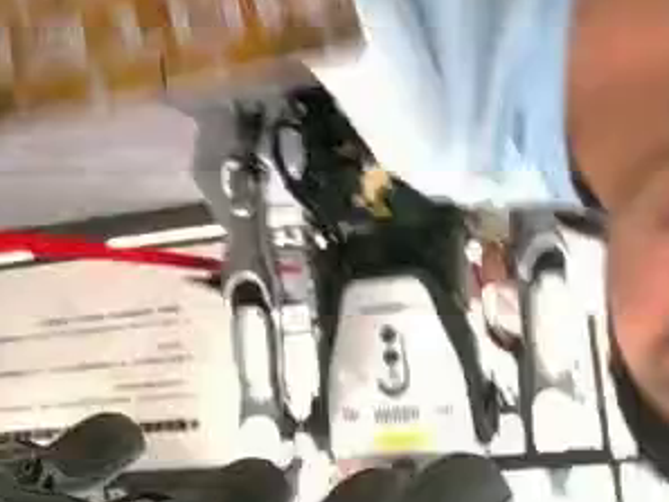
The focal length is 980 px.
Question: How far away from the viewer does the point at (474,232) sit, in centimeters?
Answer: I'd estimate 195.6 centimeters.

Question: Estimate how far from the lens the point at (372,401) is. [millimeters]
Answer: Depth: 1890 millimeters.

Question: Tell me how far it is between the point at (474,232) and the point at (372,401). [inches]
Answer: Looks like 15.3 inches.

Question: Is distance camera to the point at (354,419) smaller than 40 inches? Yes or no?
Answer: No

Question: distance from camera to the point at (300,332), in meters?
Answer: Approximately 1.946 meters.

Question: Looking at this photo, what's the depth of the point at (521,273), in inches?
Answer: It's roughly 75.2 inches from the lens.

